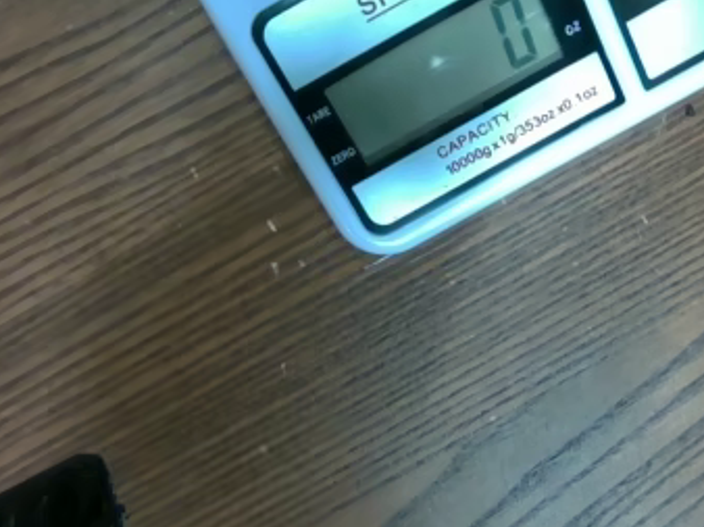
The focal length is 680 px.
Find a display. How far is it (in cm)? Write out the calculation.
Location: (440, 73)
Edge pixels: (346, 127), (546, 15)
Span in the image = √((546 - 346)² + (127 - 15)²) = 229 px
Physical span ≈ 5.1 cm
Distance = focal length · physical span / span in the image = 680 · 5.1 / 229 = 15.1 cm
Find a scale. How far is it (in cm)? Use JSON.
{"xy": [469, 21], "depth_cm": 14.8}
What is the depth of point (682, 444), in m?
0.20
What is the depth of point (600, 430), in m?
0.20
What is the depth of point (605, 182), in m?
0.18
